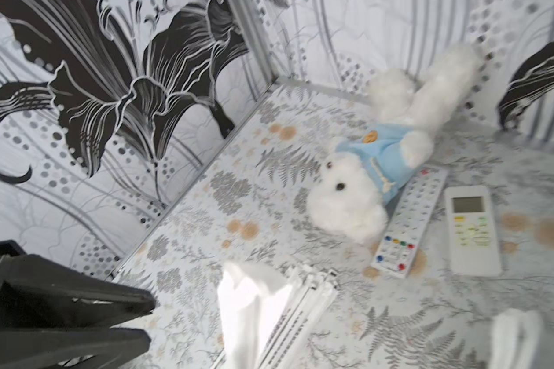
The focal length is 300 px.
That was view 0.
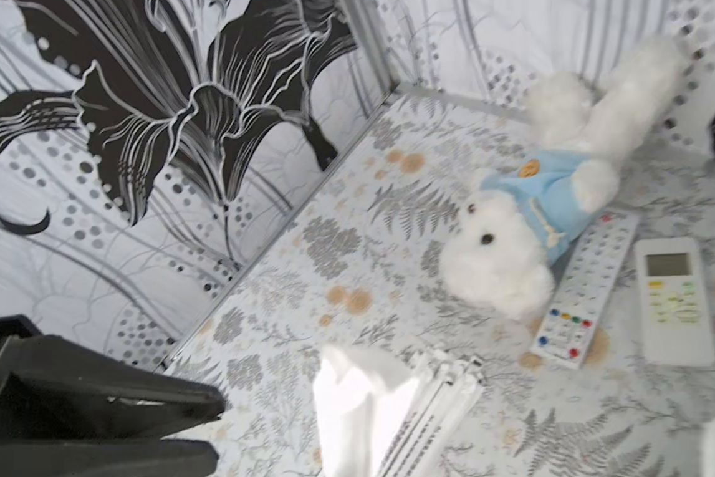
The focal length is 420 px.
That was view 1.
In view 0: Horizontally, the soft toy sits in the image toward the right.
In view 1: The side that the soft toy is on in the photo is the right.
